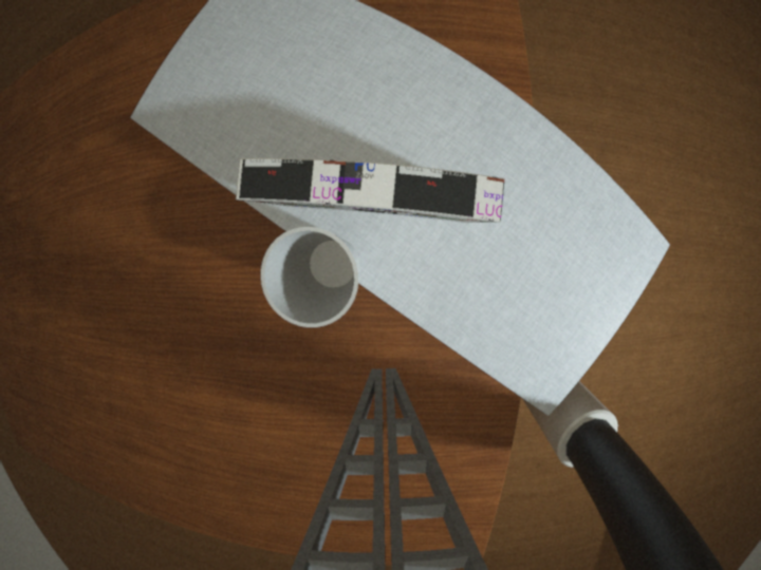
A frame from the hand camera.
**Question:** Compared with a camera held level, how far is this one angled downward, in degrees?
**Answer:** 79°

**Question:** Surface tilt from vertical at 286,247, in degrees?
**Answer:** 7°

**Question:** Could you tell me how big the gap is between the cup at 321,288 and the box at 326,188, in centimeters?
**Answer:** 1.7cm

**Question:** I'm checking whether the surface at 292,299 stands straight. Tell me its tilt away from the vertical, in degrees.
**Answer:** 7°

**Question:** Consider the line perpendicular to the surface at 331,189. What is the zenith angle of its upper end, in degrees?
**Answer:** 0°

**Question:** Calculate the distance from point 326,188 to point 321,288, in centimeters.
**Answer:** 14.3cm

